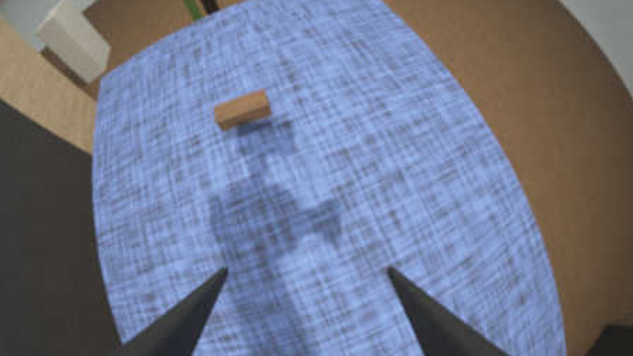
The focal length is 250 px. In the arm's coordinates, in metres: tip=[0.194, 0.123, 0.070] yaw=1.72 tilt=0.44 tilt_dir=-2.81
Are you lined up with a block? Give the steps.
Block: at (241, 109)
Where the gripper would land: (317, 263)
Error right in the image ~ -0.080 m
Error up in the image ~ 0.160 m
Image right, in the arm's axes = (cos(yaw), sin(yaw)) = (cos(1.72), sin(1.72)) = (-0.149, 0.989)
Image up, in the arm's axes = (-sin(yaw), cos(yaw)) = (-0.989, -0.149)
Move = error right * image right + error up * image up = -0.080 * (-0.149, 0.989) + 0.160 * (-0.989, -0.149) = (-0.146, -0.103) m
Goal = tip + move = (0.194, 0.123) + (-0.146, -0.103) = (0.048, 0.020) m
Length of the move = sqrt((-0.146)**2 + (-0.103)**2) = 0.179 m
Lined up (within 0.02 m)? 0.179 >= 0.02, so no
